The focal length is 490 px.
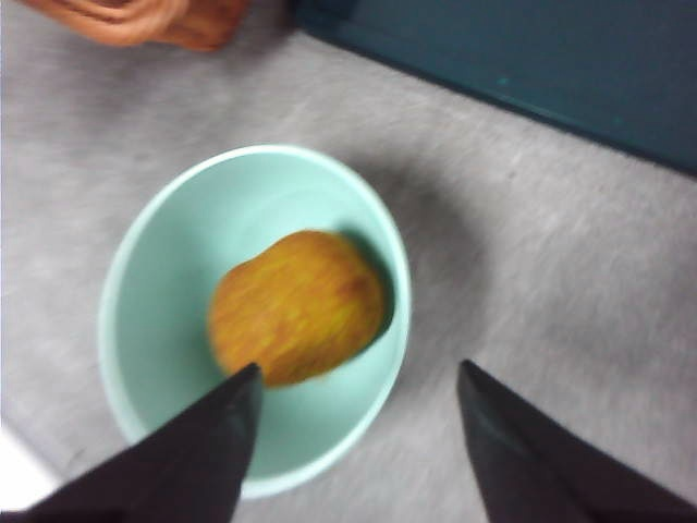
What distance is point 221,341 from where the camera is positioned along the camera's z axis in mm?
187

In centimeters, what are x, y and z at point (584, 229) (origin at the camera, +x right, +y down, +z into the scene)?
(9.0, -1.2, 19.6)

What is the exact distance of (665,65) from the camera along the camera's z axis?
19.3 centimetres

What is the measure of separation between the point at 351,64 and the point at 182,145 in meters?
0.100

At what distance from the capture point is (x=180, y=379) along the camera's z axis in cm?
19.9

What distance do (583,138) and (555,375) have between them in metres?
0.096

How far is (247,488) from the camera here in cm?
16.0

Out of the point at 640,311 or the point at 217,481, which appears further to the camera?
the point at 640,311

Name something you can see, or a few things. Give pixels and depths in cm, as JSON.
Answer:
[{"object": "dark plate", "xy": [545, 65], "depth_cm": 20.8}]

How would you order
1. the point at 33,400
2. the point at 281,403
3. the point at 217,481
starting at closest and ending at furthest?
the point at 217,481 → the point at 281,403 → the point at 33,400

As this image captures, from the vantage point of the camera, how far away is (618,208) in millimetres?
193

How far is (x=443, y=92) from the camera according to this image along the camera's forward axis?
8.86 inches

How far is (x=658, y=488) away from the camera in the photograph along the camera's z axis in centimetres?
7.0

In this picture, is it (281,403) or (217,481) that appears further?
(281,403)

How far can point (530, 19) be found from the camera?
0.703 feet

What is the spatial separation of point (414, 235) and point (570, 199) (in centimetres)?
6.5

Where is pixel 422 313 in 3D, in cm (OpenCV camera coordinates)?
(2.8, 2.3, 20.9)

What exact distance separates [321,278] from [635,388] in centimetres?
12.1
